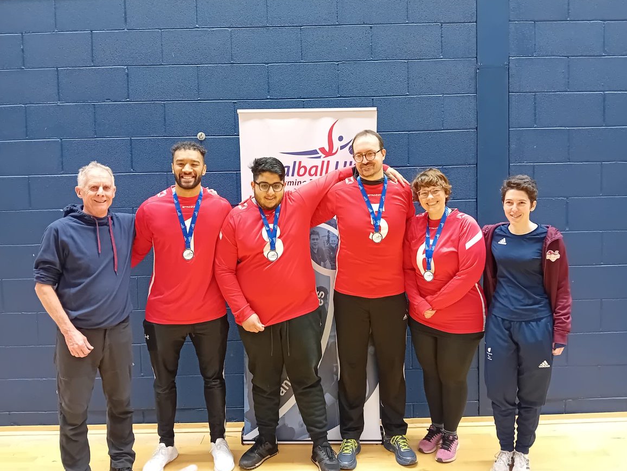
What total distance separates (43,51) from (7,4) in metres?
0.39

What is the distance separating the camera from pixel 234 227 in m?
2.43

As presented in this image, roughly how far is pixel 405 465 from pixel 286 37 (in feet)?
9.03

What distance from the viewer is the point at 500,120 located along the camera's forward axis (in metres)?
2.97

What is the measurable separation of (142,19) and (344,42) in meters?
1.35

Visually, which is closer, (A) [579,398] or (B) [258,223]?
(B) [258,223]

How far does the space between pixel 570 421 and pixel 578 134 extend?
6.45 feet

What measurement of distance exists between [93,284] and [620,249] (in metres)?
3.33

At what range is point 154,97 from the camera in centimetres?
296

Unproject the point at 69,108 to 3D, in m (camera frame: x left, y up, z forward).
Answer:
(1.64, 0.86, 2.98)

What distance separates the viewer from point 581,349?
10.1 ft

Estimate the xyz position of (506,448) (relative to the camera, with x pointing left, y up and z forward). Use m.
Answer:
(-1.07, -1.18, 2.44)

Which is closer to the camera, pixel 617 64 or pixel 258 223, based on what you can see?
pixel 258 223

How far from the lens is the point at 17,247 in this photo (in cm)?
303

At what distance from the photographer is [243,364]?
2979 millimetres

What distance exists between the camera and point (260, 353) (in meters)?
2.48

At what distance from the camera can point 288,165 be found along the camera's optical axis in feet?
8.97

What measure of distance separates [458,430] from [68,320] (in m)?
2.45

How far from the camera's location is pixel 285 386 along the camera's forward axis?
2.81 meters

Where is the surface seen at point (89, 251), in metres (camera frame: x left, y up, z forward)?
(1.12, -0.08, 2.21)
